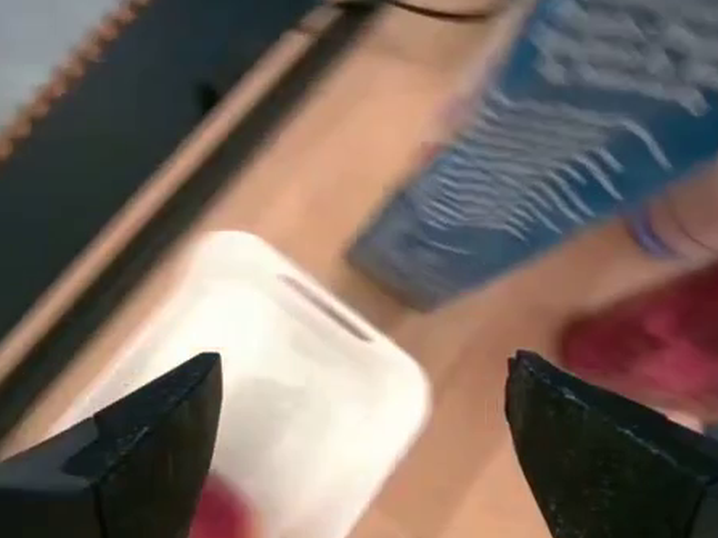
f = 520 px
**How far off is the surface at <110, 241> from whoever took this picture, in centimeters?**
~30.2 centimeters

**Please compare the surface at <58, 373> and the surface at <591, 455> and say which is nearer to the camera.**
the surface at <591, 455>

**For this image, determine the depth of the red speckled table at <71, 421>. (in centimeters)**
I can't answer that: there isn't a red speckled table in the photo.

**How far is the tub at <272, 387> to the surface at <270, 448>, in centimeters?**
~3.5 centimeters

